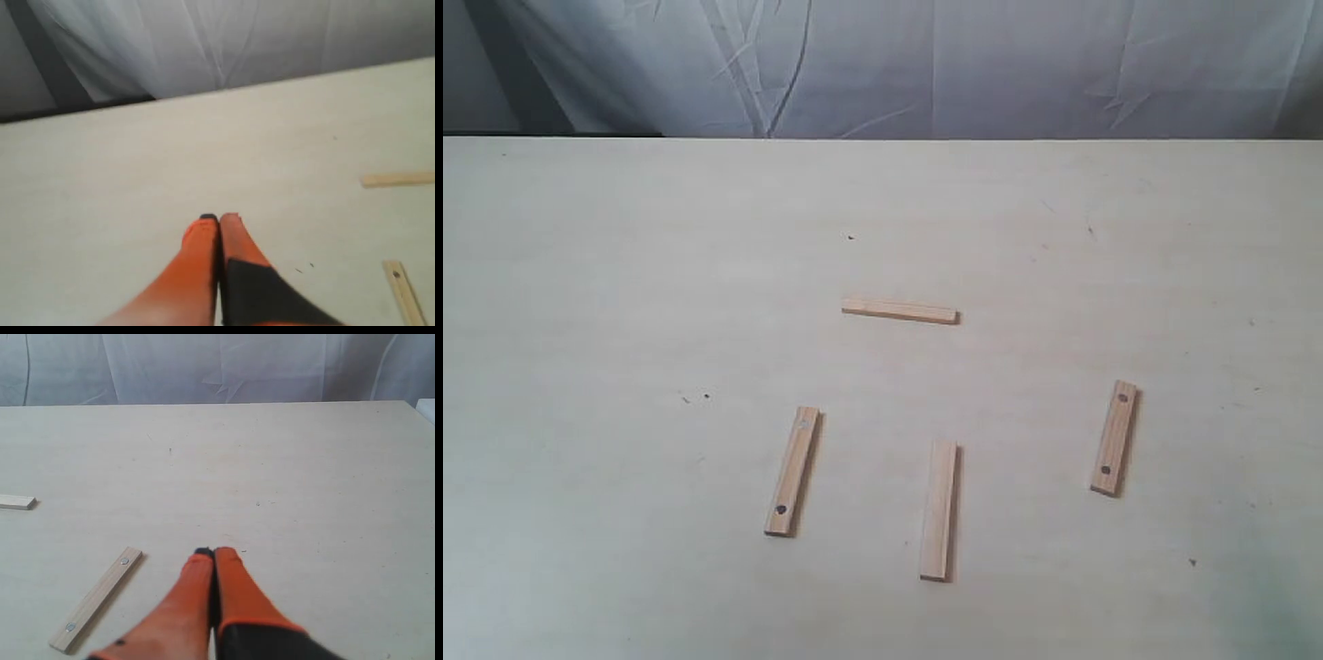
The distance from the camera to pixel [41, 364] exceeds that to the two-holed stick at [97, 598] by 46 cm.
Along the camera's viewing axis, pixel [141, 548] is 36 cm out.
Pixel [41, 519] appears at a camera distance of 40 cm.
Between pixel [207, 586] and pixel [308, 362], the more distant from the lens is pixel [308, 362].
